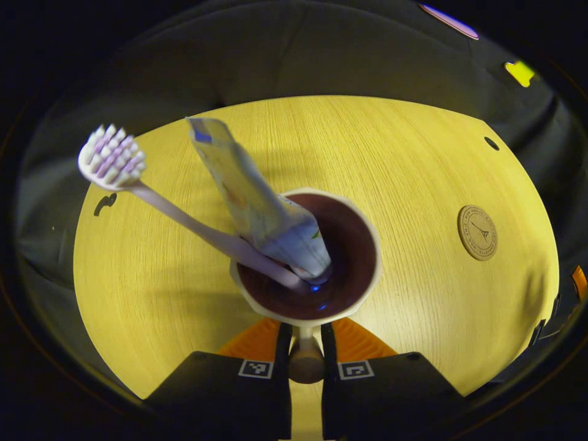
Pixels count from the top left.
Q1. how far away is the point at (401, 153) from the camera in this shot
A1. 0.241 m

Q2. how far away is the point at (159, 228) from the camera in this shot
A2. 0.204 m

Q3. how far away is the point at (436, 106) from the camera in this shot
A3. 0.310 m

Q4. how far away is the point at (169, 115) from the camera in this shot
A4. 0.267 m

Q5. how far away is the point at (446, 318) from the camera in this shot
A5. 0.145 m

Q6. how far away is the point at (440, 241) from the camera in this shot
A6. 0.185 m

